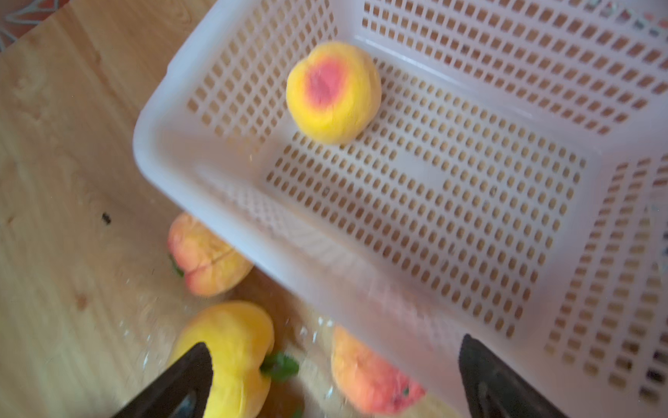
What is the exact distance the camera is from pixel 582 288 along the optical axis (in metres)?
0.198

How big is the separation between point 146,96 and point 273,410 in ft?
1.125

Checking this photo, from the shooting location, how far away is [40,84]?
0.325 meters

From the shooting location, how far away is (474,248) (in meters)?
0.227

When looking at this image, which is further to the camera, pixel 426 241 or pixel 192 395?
pixel 426 241

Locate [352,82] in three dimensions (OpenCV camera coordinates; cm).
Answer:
(1.4, -8.8, 19.1)

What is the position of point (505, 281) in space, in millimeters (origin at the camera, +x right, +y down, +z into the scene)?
(149, 58, 221)

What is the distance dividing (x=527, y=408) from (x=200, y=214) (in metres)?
0.160

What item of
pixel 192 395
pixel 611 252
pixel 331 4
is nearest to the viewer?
pixel 192 395

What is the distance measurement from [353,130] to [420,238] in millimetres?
108

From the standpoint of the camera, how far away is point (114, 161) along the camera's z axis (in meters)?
0.290

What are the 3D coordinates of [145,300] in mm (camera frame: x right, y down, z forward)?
(-183, 82, 251)

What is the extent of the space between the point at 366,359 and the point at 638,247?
0.210 metres

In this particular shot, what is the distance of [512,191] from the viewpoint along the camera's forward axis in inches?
9.21

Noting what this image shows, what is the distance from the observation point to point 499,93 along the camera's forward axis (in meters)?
0.245

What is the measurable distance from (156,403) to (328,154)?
0.730 feet

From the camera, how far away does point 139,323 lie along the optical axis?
0.807ft

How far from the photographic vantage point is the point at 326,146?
26.1 cm

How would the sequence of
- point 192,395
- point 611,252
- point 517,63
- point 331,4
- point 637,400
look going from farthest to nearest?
1. point 331,4
2. point 517,63
3. point 611,252
4. point 637,400
5. point 192,395

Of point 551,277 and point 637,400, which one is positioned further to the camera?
point 551,277

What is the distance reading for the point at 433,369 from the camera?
12.2 centimetres

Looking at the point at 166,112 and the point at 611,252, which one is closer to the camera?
the point at 166,112

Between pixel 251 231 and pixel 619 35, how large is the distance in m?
0.277
